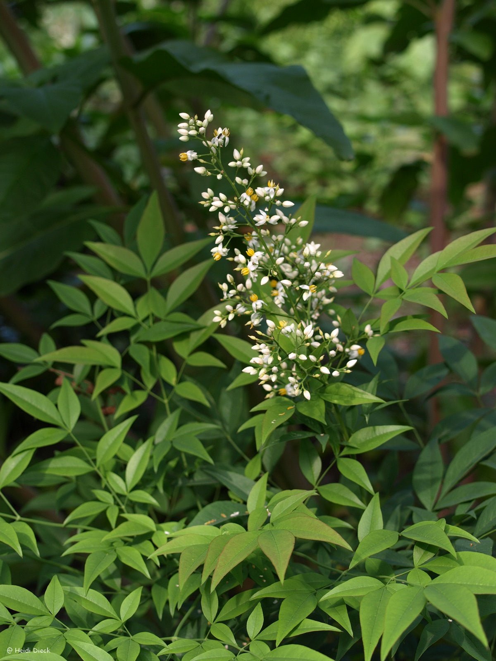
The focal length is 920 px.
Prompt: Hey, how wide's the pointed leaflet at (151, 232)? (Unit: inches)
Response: 0.9 in

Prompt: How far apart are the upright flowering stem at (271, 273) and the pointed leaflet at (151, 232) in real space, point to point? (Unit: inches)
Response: 6.4 in

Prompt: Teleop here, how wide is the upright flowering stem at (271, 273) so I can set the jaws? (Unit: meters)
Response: 0.088 m

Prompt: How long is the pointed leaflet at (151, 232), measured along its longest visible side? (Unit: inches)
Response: 2.6 in

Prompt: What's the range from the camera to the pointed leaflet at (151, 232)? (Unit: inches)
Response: 29.4 in

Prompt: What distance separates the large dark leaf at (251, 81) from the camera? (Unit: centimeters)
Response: 86.5 cm

